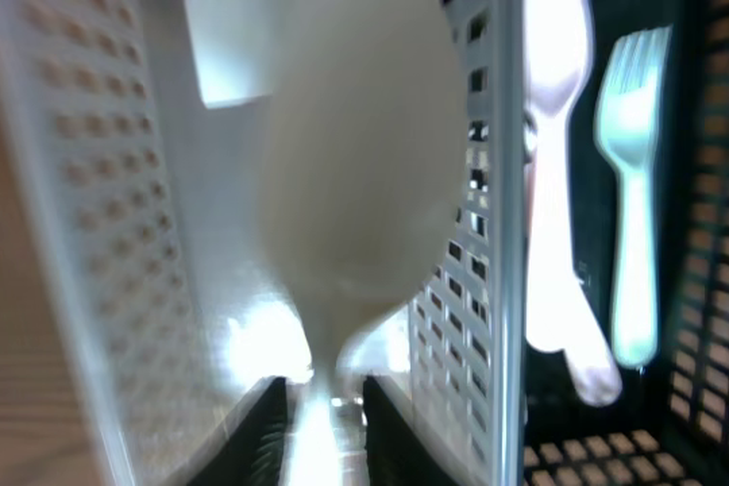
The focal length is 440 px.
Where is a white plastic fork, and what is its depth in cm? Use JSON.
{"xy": [629, 99], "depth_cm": 18.6}
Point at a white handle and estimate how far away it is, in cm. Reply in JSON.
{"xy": [635, 282], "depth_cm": 20.8}
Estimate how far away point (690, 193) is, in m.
0.189
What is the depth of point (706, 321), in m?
0.193
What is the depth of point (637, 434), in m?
0.226
